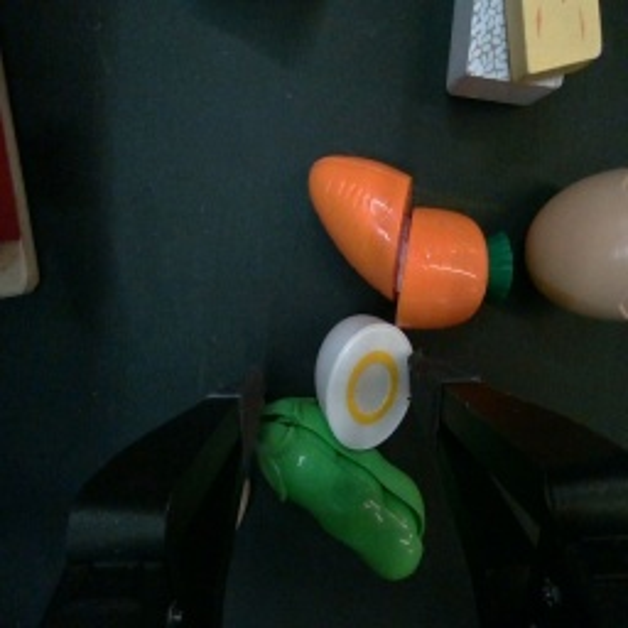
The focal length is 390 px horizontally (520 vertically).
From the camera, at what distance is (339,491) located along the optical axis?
0.490 ft

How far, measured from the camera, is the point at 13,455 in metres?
0.174

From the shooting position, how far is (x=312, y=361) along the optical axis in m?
0.173

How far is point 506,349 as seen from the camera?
17.6 cm

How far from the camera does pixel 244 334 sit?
0.170m

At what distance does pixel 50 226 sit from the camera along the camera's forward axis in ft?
0.525

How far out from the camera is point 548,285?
0.150 metres

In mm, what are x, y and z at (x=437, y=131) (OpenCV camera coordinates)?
(51, -58, 161)

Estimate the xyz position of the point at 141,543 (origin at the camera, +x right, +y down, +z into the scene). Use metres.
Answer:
(-0.032, 0.031, 0.069)

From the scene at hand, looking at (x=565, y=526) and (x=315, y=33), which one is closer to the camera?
(x=565, y=526)

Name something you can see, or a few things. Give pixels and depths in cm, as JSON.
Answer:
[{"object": "whole egg", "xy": [585, 246], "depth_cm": 13.6}, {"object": "cheese block", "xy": [528, 38], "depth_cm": 12.8}, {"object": "orange carrot", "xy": [405, 236], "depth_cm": 13.8}]

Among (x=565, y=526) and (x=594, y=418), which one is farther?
(x=594, y=418)

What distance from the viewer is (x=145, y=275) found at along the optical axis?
0.165m

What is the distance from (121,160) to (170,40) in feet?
0.135

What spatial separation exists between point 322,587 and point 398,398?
3.60 inches

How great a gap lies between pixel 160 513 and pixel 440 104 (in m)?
0.152

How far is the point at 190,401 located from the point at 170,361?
1.6 centimetres
